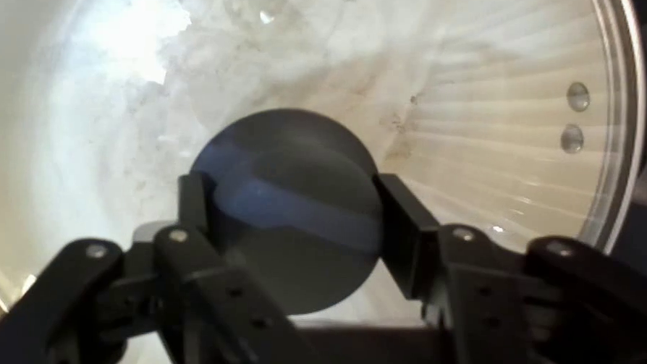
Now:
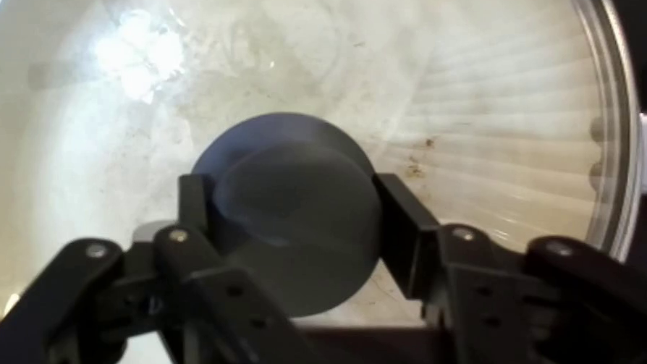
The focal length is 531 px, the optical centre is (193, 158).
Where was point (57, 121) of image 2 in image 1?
[63, 37]
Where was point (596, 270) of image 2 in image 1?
on the gripper
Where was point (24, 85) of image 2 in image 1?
out of view
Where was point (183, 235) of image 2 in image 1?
on the gripper
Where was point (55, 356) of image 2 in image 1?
on the gripper
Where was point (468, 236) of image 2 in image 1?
on the gripper
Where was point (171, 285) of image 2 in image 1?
on the gripper
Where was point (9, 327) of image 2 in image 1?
on the gripper
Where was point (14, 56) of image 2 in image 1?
out of view
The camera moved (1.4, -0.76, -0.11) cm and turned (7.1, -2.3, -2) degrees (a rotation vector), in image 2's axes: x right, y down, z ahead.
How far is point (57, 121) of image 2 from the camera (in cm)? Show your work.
Same point in image 1: (63, 37)
Lens distortion: small
With the camera's turn undone = (63, 37) rotated by (-7.1, 2.3, 2) degrees = (91, 101)
Disparity in x = 91 − 57 = 34 px
Pixels from centre = 91 − 193 = -102 px
Depth = (focal length × move right − pixels from centre × move ahead) / disparity = (531 × 1.4 − (-102) × (-0.11)) / 34 = (743.4 − 11.22) / 34 = 732.18 / 34 = 21.5 cm
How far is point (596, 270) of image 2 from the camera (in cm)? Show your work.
Same point in image 1: it moves with the camera, so can't triangulate
Estimated depth ≈ 11.0 cm
